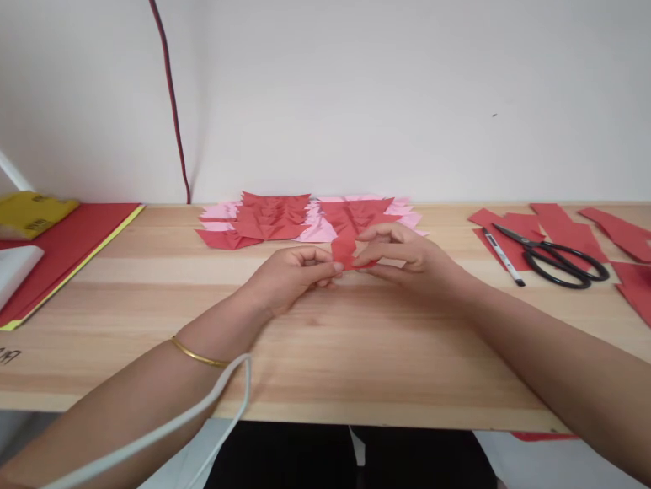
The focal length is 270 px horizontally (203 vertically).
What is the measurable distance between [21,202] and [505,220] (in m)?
0.843

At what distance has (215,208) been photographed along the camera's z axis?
474mm

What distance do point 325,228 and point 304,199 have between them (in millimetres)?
92

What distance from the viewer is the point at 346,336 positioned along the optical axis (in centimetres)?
31.6

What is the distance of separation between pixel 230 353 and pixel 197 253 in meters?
0.213

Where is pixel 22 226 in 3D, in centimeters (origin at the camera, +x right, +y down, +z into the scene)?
(-52.6, -4.1, 43.8)

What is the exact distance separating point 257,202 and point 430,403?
0.408 metres

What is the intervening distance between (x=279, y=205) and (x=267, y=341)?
0.273 metres

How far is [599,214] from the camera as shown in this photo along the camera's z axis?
18.30 inches

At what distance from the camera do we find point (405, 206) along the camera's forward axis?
0.473 meters

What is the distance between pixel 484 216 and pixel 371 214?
196 mm

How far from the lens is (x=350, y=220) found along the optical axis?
16.98 inches

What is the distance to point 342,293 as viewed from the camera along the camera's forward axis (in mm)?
356

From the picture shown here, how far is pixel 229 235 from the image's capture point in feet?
1.386

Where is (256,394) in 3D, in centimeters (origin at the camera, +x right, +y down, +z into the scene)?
(-6.7, 18.7, 27.3)

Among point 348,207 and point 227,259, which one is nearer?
point 227,259

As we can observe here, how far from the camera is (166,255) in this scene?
407mm

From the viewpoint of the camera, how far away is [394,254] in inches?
11.21

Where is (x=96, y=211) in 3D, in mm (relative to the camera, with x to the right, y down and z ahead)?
(-439, -83, 485)
